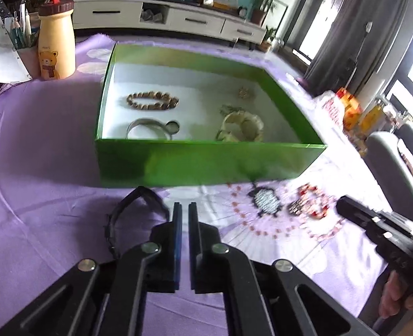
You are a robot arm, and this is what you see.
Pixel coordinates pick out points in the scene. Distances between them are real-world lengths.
distance from the point at x=160, y=106 to the point at x=213, y=163 is roughly 6 inches
The distance of the point at x=237, y=265 from the point at x=277, y=31 is about 122 inches.
Between the point at x=240, y=189 and the point at x=306, y=23, the distance is 127 inches.
Along the camera's viewing axis, the point at x=306, y=23 is 86 inches out.
